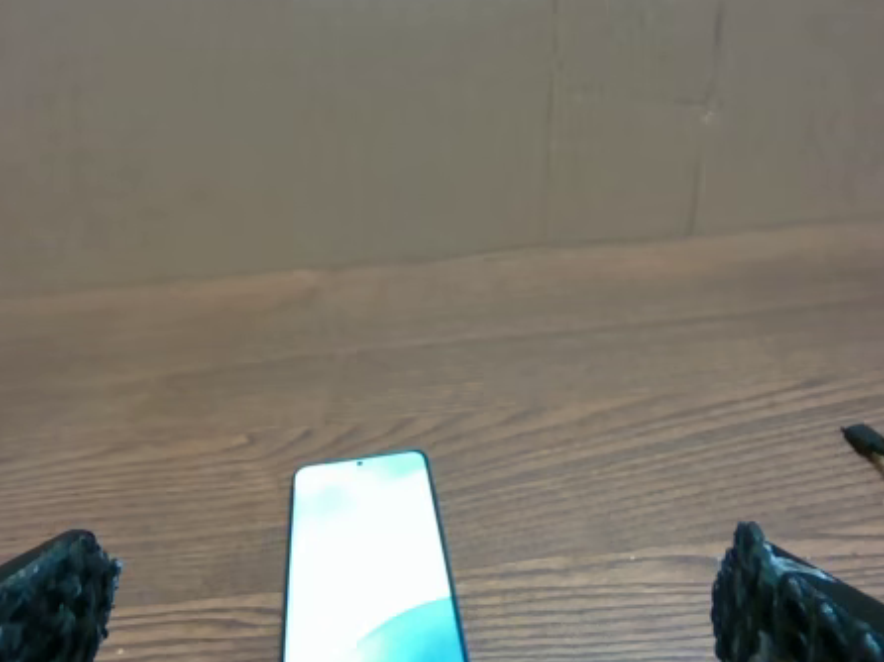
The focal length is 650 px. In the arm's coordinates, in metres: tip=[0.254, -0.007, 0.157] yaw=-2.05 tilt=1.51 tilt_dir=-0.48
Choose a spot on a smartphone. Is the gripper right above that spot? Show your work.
Smartphone: at (373, 637)
Spot straight below the gripper: below the image
Error right in the image ≈ -0.027 m
Error up in the image ≈ 0.104 m
Image right, in the arm's axes = (cos(yaw), sin(yaw)) = (cos(-2.05), sin(-2.05)) = (-0.461, -0.887)
Image up, in the arm's axes = (-sin(yaw), cos(yaw)) = (0.887, -0.461)
Move = error right · image right + error up · image up = -0.027 · (-0.461, -0.887) + 0.104 · (0.887, -0.461) = (0.105, -0.024) m
Goal = tip + move = (0.254, -0.007) + (0.105, -0.024) = (0.359, -0.031) m
Distance to move = √(0.105² + (-0.024)²) = 0.108 m
Lined up (within 0.02 m)? 0.108 ≥ 0.02, so no
